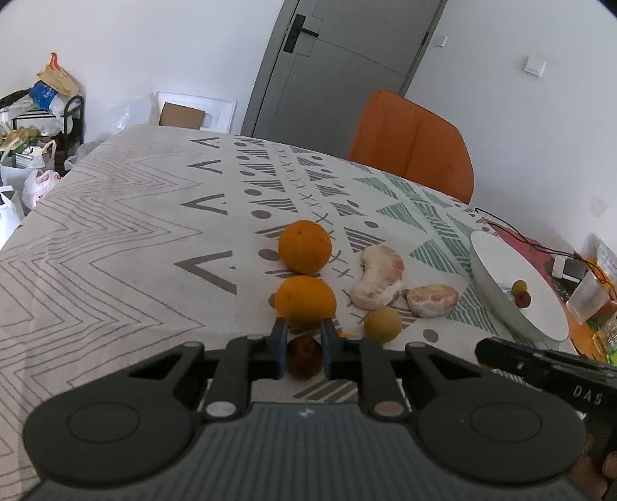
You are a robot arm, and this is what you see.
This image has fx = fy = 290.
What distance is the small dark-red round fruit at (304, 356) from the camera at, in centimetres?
About 14 cm.
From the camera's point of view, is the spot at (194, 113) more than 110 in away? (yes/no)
No.
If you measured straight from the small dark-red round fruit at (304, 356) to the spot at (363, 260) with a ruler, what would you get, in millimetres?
Estimated: 149 mm.
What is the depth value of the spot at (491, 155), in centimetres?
I'd estimate 99 cm.
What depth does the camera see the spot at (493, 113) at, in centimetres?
Depth: 96 cm.
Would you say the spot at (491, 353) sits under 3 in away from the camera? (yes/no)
No.
